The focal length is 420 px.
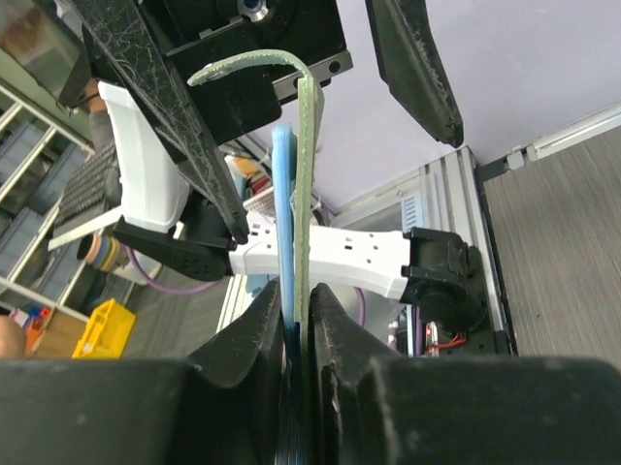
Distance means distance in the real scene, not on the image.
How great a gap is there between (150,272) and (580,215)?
3.46 meters

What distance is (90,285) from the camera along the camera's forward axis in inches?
138.56

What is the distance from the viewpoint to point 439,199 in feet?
2.26

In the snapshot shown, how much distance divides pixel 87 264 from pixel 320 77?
381.9 centimetres

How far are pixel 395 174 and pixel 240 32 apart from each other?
2.062 ft

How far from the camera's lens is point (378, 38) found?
0.18m

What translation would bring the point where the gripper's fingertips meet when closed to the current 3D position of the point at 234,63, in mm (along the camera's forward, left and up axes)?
(37, 29, 95)

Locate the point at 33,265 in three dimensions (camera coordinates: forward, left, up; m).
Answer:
(3.237, 2.178, -0.263)

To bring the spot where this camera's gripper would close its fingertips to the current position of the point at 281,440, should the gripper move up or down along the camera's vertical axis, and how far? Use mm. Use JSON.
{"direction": "down", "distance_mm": 30}

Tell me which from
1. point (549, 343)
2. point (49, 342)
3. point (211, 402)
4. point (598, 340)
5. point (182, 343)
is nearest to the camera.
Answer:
point (211, 402)

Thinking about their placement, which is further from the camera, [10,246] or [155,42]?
[10,246]

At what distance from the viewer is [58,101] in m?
0.69

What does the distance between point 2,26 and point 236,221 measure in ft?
2.14

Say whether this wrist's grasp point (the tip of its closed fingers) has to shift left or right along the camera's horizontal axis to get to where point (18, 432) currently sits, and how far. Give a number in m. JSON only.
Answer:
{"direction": "left", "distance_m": 0.016}

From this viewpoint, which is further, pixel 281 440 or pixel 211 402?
pixel 281 440

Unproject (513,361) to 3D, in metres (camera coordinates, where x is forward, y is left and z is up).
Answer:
(0.034, -0.017, -0.011)

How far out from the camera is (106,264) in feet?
10.70

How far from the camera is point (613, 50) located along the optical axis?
1.865 feet

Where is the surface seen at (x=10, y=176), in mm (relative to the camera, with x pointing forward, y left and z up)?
(3382, 2465, 458)

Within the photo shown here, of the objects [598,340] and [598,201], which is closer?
[598,340]

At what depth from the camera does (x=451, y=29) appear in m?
0.57

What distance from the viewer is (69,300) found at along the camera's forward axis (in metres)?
3.36

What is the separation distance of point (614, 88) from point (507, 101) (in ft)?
0.47

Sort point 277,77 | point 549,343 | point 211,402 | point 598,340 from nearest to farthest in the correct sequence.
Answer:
point 211,402, point 277,77, point 598,340, point 549,343

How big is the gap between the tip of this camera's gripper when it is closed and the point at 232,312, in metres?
0.79

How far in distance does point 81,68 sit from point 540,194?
0.62 meters

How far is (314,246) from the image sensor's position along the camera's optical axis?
0.46m
